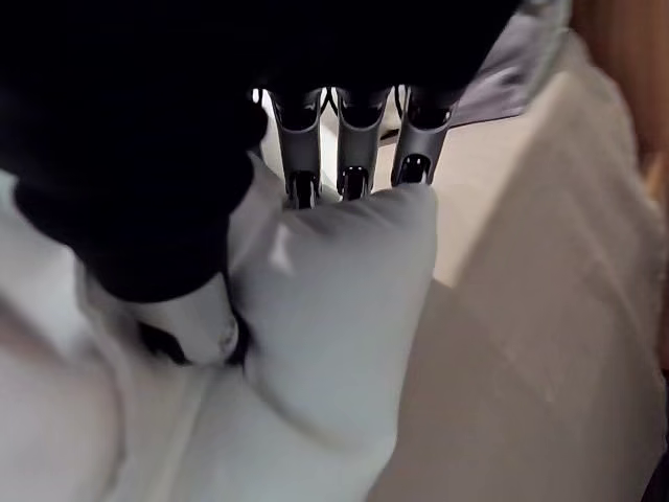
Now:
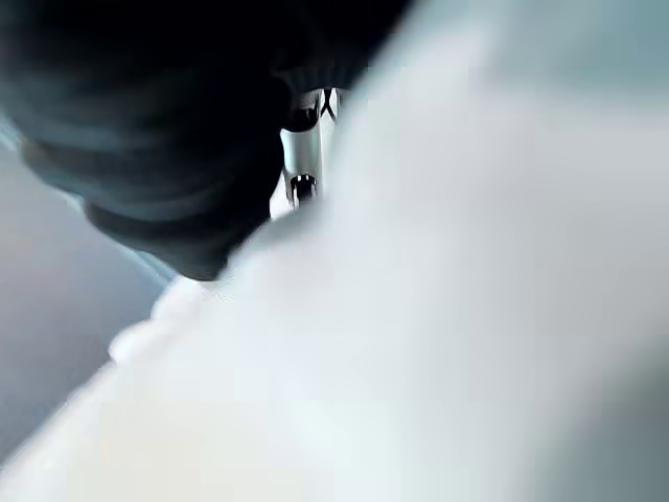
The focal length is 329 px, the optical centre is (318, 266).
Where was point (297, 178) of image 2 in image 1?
on the gripper
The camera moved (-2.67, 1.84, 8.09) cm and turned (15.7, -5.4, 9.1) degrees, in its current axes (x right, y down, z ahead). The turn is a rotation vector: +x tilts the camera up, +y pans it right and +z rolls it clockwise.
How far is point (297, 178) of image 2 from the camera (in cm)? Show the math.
In image 1: it moves with the camera, so can't triangulate
Depth by eye ≈ 12.8 cm
